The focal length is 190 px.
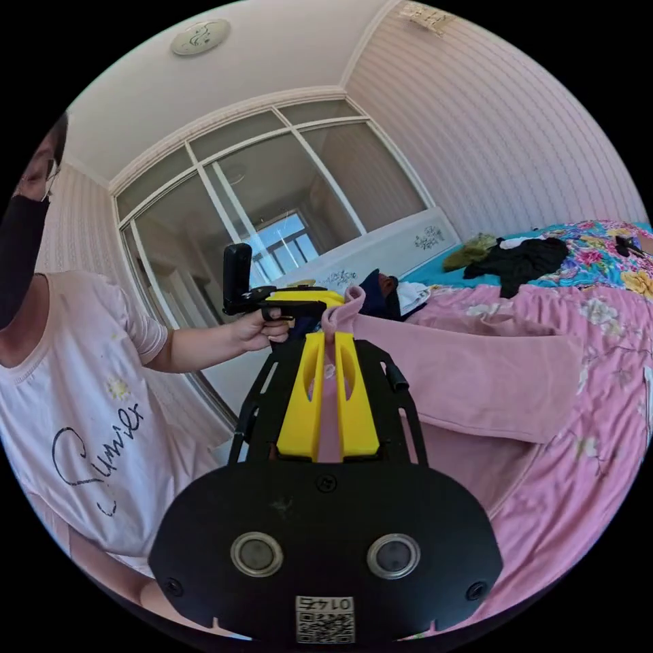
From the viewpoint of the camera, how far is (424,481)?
41 mm

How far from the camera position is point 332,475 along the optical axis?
46 millimetres

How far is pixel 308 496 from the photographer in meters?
0.040

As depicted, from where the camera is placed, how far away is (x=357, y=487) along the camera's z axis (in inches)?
1.66

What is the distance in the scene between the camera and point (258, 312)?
28.8 cm

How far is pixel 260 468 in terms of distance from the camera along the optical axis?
4.7 cm

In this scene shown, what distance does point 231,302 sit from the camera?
11.23 inches

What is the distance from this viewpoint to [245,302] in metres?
0.281

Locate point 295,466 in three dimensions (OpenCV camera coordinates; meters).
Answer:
(-0.008, 0.039, 0.048)

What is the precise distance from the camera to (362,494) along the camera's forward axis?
0.132 feet

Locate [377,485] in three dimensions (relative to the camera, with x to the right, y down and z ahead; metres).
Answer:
(0.015, 0.042, 0.042)

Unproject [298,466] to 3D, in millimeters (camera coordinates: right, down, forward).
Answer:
(-7, 39, 48)

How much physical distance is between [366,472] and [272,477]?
0.089ft
